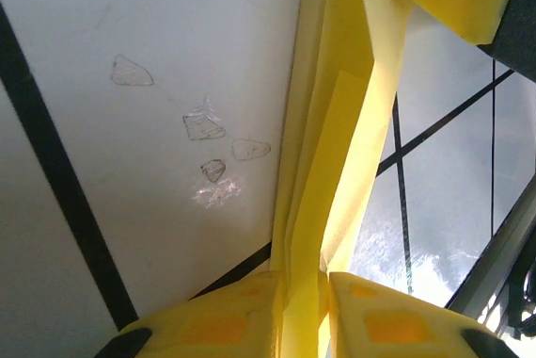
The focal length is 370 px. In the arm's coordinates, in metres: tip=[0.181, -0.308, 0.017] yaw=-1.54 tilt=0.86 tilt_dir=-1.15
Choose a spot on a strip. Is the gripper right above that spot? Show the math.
Strip: pixel (20, 85)
Spot straight below the gripper: (304, 289)
Gap right in the image ≈ -0.052 m
Gap up in the image ≈ 0.051 m
Image right, in the arm's axes = (cos(yaw), sin(yaw)) = (cos(-1.54), sin(-1.54)) = (0.031, -1.000)
Image up, in the arm's axes = (-sin(yaw), cos(yaw)) = (1.000, 0.031)
Move = gap right × image right + gap up × image up = -0.052 × (0.031, -1.000) + 0.051 × (1.000, 0.031) = (0.049, 0.054) m
Target = tip + move = (0.181, -0.308) + (0.049, 0.054) = (0.230, -0.254) m
Length of the move = √(0.049² + 0.054²) = 0.073 m
Lined up (within 0.02 m)? 0.073 ≥ 0.02, so no
